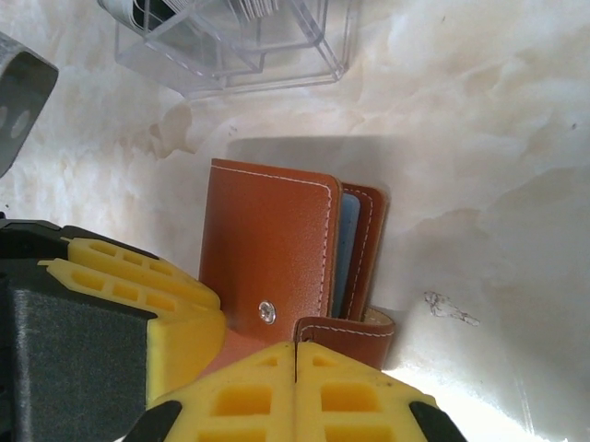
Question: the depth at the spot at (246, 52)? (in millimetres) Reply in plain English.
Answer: The spot at (246, 52) has a depth from the camera of 160 millimeters.

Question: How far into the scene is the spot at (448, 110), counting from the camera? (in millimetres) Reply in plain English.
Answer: In camera coordinates, the spot at (448, 110) has a depth of 109 millimeters.

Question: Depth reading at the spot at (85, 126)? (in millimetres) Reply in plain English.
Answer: The image puts the spot at (85, 126) at a depth of 262 millimeters.

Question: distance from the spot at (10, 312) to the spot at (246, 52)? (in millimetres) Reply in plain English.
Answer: The segment joining the spot at (10, 312) and the spot at (246, 52) has a length of 130 millimeters.

